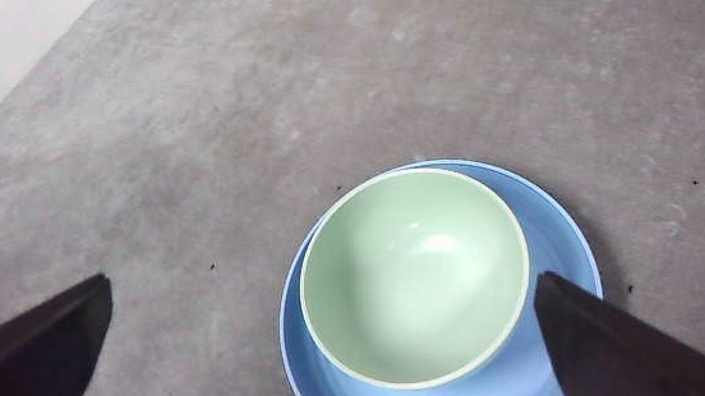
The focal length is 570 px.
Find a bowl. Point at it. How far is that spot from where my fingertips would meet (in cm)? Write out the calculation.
Where the fingertips would meet: at (327, 291), depth ≈ 12.3 cm
Bowl: at (416, 263), depth ≈ 39.2 cm
Forward = object depth − fingertip depth = 39.2 − 12.3 = 26.9 cm
Right of the fingertips ≈ 6.3 cm
Down from the fingertips ≈ 4.6 cm
Total distance = √(forward² + right² + down²) = √(26.9² + 6.3² + 4.6²) = 28.0 cm
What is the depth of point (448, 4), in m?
0.529
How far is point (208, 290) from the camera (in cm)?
45.3
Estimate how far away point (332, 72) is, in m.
0.540
